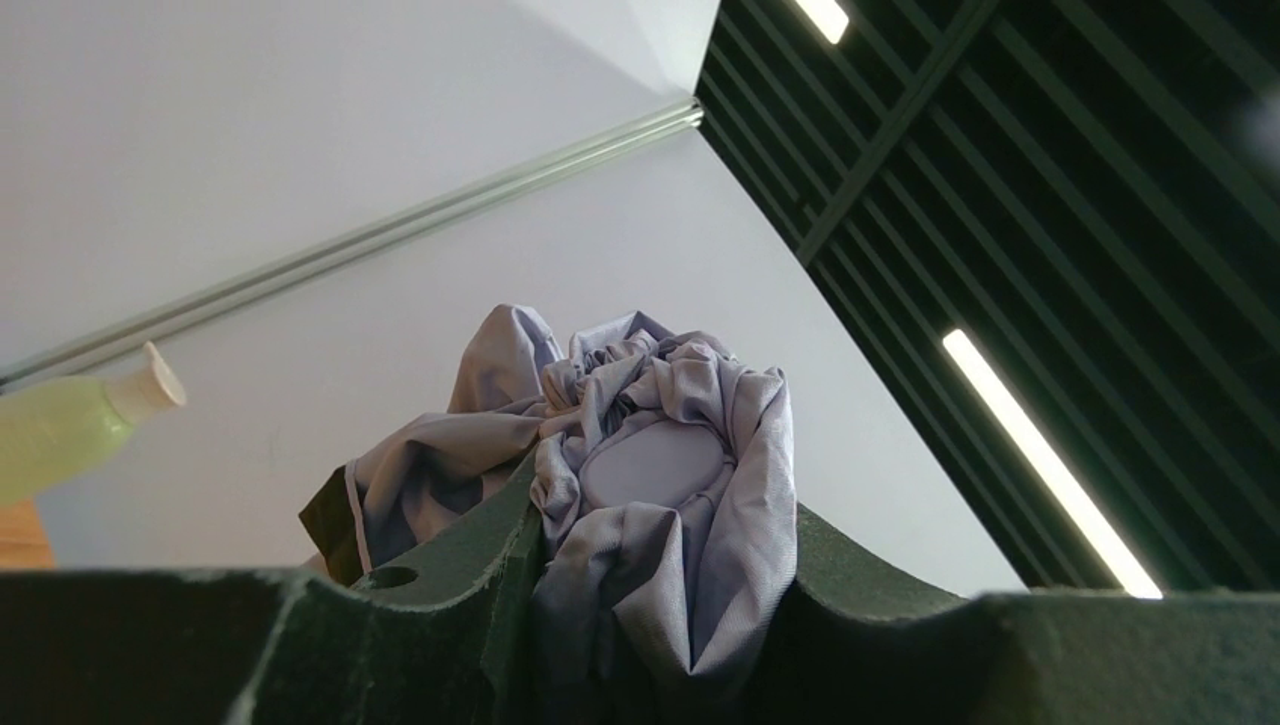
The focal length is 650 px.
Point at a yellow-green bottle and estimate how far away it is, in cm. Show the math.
Location: (73, 416)
Edge pixels: (67, 378), (98, 463)
Size in the image = √((98 - 67)² + (463 - 378)²) = 90 px
Real size ≈ 7.9 cm
Depth = focal length · real size / size in the image = 650 · 7.9 / 90 = 57.1 cm
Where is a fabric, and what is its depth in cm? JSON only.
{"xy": [655, 423], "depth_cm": 11.5}
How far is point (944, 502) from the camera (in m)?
0.842
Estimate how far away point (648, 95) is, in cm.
93.9
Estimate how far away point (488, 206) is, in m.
0.904
